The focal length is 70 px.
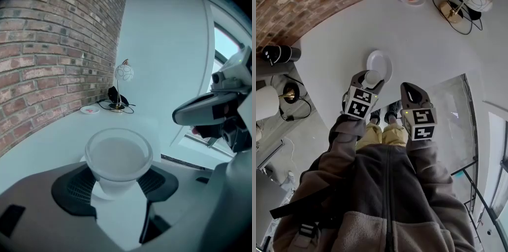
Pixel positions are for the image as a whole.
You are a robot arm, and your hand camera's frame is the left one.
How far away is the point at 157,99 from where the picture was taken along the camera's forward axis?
81.3cm

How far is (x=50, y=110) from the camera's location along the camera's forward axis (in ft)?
0.908

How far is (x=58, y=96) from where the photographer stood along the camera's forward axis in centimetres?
30.2

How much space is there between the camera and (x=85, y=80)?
0.454 metres

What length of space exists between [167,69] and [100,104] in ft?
2.615

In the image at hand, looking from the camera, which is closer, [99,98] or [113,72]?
[99,98]

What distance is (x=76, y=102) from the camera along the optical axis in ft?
1.462

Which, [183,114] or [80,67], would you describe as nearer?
[183,114]

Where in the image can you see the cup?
(119, 156)

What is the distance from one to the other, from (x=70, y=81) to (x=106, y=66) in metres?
0.449

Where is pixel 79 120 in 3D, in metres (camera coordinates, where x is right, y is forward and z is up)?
(-0.275, 0.393, 0.031)

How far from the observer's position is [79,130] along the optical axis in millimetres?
331

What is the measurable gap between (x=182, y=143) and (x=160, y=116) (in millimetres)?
628

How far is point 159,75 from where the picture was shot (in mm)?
684

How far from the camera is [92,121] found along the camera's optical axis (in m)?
0.418

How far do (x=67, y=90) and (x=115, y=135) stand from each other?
19.49 inches

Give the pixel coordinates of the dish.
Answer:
[84, 158]

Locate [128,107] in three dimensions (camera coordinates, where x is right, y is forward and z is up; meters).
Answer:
(0.024, 0.729, 0.179)

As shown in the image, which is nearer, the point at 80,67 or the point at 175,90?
the point at 80,67
